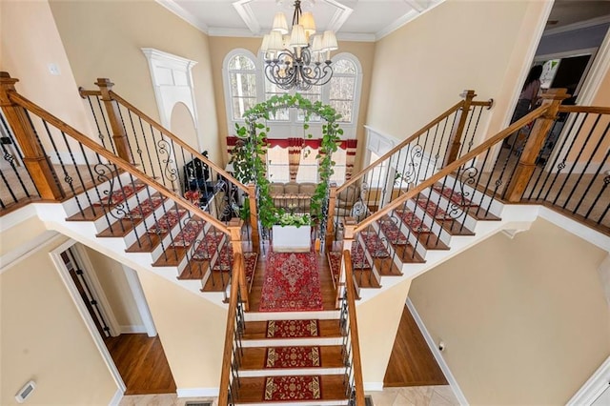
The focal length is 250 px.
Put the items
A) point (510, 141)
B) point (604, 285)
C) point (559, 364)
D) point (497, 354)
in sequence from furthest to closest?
1. point (510, 141)
2. point (497, 354)
3. point (559, 364)
4. point (604, 285)

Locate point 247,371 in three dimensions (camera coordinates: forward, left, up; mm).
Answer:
(2447, 562, -1639)

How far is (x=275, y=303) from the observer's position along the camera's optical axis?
9.11ft

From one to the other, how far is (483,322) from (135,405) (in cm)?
438

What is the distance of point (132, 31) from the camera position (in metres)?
3.57

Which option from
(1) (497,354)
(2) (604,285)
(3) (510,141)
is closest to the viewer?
(2) (604,285)

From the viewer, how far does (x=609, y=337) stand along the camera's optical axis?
1697 mm

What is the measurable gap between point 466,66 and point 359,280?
126 inches

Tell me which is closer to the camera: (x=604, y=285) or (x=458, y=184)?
(x=604, y=285)

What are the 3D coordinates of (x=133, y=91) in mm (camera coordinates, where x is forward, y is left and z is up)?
(3660, 2493, 1632)

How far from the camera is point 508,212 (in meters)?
2.31

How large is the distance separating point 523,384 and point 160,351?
4.51m

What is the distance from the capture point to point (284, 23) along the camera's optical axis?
101 inches

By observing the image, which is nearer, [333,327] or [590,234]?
[590,234]

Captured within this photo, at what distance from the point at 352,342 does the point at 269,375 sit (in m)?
1.00

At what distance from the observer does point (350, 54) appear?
6.93 m

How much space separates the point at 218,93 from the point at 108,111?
16.1 feet

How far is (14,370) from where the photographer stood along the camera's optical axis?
81.4 inches

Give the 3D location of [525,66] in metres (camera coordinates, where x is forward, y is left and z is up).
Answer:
(2.77, -2.43, 1.51)

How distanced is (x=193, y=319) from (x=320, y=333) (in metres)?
1.38

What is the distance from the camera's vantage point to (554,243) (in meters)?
2.14

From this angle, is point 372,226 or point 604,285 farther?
point 372,226

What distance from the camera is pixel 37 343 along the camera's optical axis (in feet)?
7.45
